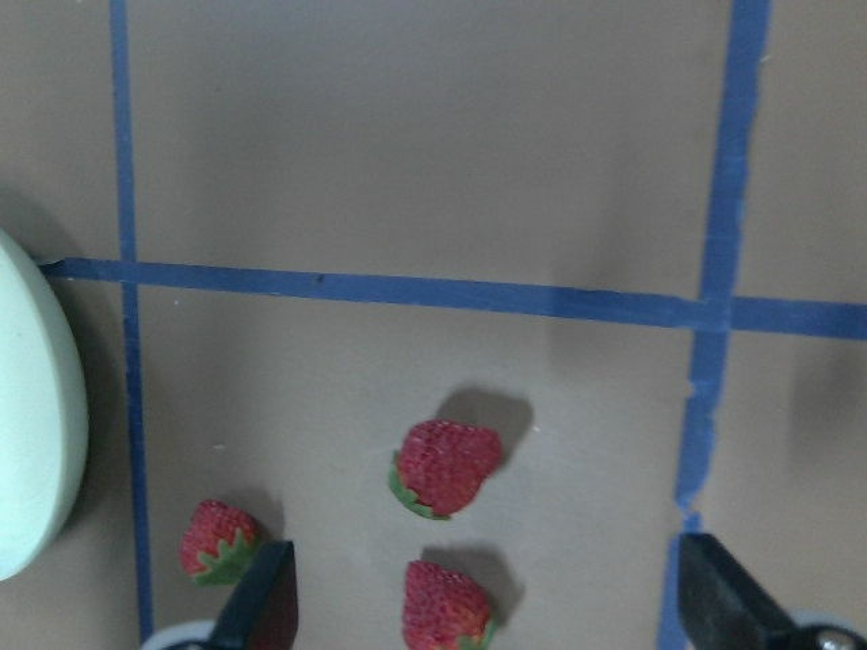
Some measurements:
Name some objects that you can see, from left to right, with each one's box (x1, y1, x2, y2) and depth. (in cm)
white plate: [0, 230, 87, 580]; 30.4 cm
red strawberry: [180, 500, 260, 585]; 24.9 cm
red strawberry: [389, 420, 501, 519]; 19.8 cm
red strawberry: [402, 561, 496, 650]; 21.6 cm

